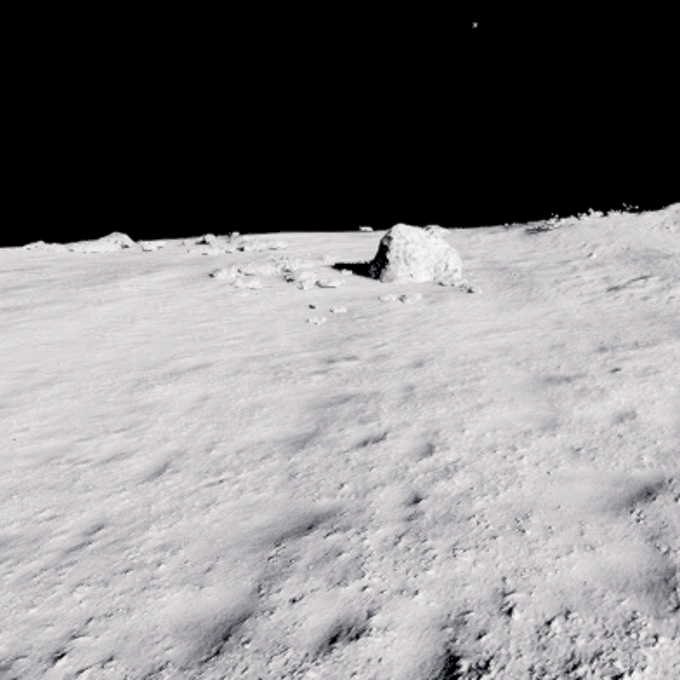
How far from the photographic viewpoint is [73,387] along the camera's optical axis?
13090 millimetres

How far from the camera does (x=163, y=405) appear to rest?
1171 centimetres

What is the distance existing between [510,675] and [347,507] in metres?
3.27

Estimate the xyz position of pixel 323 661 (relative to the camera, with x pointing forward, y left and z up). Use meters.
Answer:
(4.79, 0.11, -2.73)

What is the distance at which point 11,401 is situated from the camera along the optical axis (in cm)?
1270

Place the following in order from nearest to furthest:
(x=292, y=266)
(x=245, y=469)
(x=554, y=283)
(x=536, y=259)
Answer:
(x=245, y=469), (x=554, y=283), (x=292, y=266), (x=536, y=259)

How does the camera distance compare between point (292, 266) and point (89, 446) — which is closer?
point (89, 446)

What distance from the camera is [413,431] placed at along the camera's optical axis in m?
9.15

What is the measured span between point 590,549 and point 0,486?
855cm

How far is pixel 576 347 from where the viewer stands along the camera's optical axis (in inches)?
477

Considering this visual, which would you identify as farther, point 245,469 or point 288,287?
point 288,287

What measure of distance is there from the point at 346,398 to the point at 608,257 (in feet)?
59.7

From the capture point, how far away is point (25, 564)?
285 inches

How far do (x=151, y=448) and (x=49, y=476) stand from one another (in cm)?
146

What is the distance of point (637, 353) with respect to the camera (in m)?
11.2

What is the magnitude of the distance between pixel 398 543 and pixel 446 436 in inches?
111

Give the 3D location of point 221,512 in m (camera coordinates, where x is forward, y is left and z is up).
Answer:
(7.61, 1.50, -2.27)

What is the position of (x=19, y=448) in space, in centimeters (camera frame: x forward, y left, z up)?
(1053, 539, -187)

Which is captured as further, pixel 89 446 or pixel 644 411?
pixel 89 446

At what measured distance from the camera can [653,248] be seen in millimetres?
24923

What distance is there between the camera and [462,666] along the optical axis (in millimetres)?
4396

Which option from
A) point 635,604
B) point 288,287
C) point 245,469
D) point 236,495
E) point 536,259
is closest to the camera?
point 635,604

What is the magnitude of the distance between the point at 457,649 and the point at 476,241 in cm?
2896
